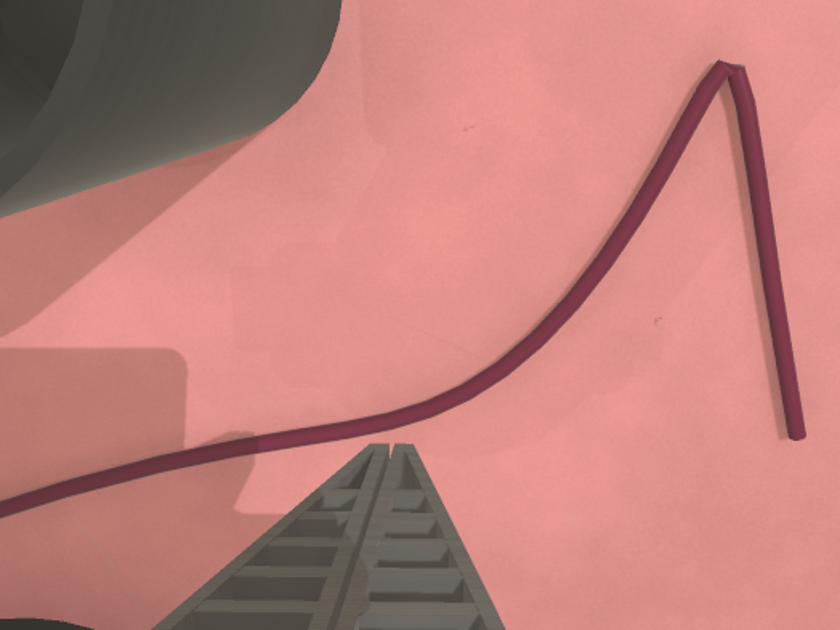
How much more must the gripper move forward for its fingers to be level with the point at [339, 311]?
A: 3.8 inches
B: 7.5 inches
A
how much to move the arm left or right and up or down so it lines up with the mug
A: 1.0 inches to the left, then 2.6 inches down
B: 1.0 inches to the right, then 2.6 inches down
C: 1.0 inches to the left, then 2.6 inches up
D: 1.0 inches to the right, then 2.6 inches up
C
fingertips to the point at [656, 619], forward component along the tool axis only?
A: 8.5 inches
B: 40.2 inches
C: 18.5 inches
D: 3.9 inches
D
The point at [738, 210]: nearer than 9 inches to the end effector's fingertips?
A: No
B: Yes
B
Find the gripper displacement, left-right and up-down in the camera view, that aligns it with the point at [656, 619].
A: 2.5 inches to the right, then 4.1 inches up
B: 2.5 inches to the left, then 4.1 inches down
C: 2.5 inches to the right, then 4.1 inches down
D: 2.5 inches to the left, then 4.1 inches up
C
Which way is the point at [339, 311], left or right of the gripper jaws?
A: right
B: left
B
